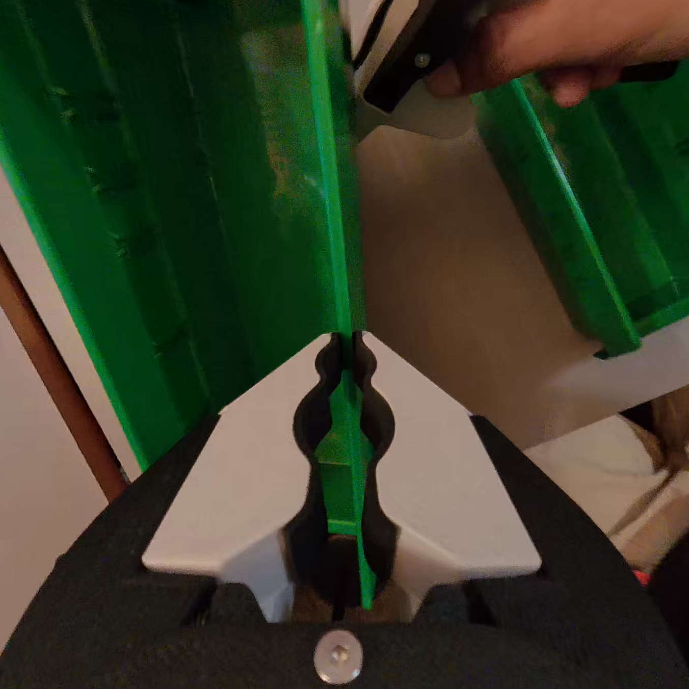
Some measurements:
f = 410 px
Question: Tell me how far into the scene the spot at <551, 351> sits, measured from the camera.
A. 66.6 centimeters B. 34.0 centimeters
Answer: B

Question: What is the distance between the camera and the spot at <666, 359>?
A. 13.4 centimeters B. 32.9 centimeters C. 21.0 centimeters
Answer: B

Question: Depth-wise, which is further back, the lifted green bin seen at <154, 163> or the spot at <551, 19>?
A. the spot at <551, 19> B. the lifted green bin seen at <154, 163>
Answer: B

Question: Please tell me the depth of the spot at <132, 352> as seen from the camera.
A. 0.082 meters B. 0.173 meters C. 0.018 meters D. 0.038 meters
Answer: B

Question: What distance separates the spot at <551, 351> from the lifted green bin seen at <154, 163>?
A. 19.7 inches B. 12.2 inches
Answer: B

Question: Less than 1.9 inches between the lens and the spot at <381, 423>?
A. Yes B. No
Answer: B

